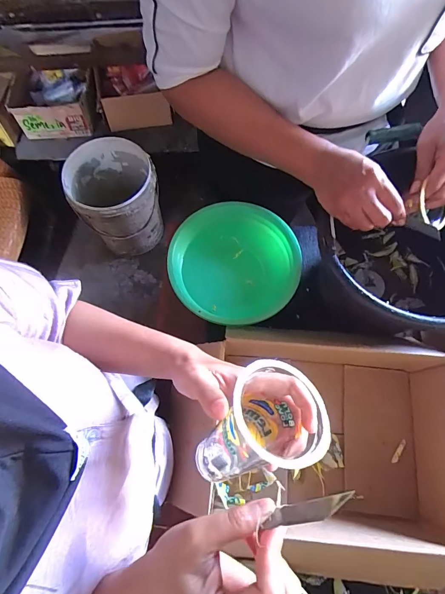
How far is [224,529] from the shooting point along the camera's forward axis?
20.5 cm

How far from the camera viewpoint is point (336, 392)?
59.9cm

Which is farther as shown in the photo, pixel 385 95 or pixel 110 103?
pixel 110 103

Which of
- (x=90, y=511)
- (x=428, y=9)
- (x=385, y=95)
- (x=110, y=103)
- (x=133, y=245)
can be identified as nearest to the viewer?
(x=90, y=511)

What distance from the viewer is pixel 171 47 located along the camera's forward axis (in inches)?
15.97

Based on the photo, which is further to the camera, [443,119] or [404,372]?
[404,372]

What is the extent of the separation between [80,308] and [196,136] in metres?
1.063

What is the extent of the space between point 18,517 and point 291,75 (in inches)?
20.27

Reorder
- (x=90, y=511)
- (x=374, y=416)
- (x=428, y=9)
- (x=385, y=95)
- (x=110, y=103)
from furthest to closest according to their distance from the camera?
1. (x=110, y=103)
2. (x=374, y=416)
3. (x=385, y=95)
4. (x=428, y=9)
5. (x=90, y=511)

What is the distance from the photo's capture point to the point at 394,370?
0.602 m

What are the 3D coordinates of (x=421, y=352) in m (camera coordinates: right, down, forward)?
(0.292, 0.081, 0.493)

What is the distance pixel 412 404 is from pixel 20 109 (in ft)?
4.706

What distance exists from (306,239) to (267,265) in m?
0.123

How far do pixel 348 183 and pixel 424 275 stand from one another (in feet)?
0.915

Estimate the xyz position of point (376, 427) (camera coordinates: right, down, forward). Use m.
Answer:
(0.263, 0.222, 0.575)

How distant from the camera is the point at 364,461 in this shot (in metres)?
0.556

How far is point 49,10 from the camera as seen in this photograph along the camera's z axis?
83.0 cm

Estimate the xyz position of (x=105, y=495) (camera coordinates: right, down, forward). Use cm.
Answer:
(-9.7, 16.5, 28.0)

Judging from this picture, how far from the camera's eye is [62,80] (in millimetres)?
1221

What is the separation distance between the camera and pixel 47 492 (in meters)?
0.212

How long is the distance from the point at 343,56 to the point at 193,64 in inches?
6.96

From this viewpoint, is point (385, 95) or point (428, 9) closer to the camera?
point (428, 9)

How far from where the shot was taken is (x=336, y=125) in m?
0.474
